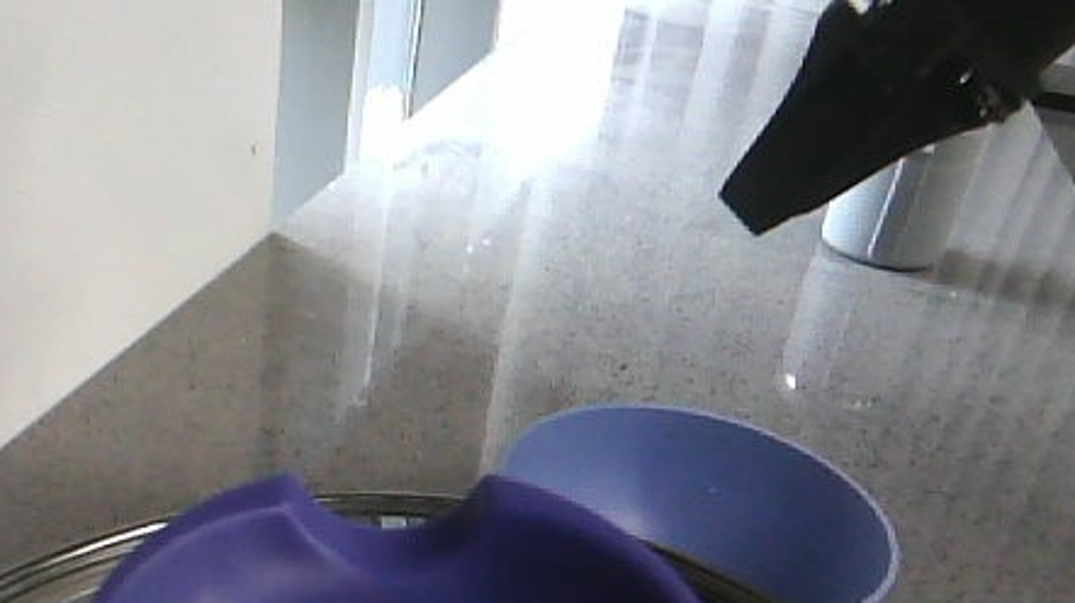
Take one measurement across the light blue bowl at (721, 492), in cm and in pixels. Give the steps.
Physical span ≈ 14.9 cm
Edges: (555, 416), (896, 575)
Apparent span = √((896 − 555)² + (575 − 416)²) = 376 px
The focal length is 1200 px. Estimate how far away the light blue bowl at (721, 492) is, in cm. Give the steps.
Distance from the camera = focal length × physical span ÷ apparent span = 1200 × 14.9 ÷ 376 = 47.6 cm
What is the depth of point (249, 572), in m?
0.111
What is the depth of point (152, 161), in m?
0.620
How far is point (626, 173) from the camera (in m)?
0.991
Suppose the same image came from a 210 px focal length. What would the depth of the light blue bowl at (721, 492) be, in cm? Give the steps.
Distance from the camera = focal length × physical span ÷ apparent span = 210 × 14.9 ÷ 376 = 8.3 cm
